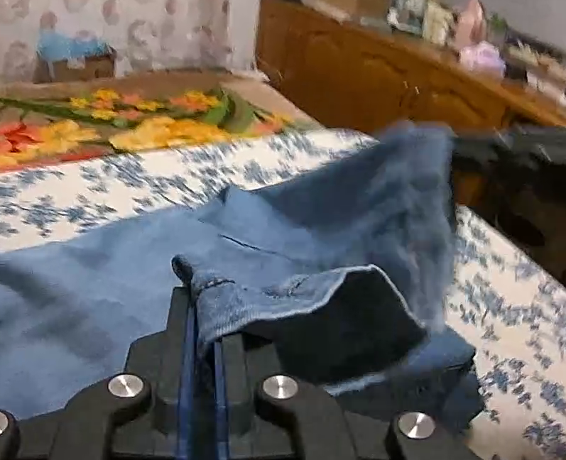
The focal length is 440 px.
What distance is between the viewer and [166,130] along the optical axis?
1108 millimetres

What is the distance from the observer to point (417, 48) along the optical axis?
1528mm

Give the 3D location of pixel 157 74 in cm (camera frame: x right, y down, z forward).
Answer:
(-44.9, -57.0, 148.7)

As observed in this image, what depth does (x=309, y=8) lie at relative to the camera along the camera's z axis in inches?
73.11

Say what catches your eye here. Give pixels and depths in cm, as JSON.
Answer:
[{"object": "bed", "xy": [521, 285], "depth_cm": 40.0}]

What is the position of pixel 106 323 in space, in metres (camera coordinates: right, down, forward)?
(-0.088, 0.049, 0.206)

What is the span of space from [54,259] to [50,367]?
67 mm

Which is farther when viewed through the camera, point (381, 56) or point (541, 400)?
point (381, 56)

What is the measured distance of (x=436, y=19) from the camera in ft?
5.317

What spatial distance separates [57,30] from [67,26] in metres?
0.050

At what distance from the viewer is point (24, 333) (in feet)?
0.602

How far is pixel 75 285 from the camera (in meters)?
0.213

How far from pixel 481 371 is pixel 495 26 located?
5.301ft

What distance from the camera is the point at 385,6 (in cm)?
173.6

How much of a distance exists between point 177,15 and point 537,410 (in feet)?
7.041

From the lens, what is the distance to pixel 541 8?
1.365 meters

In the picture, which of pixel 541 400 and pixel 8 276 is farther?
pixel 541 400

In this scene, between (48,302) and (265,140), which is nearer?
(48,302)
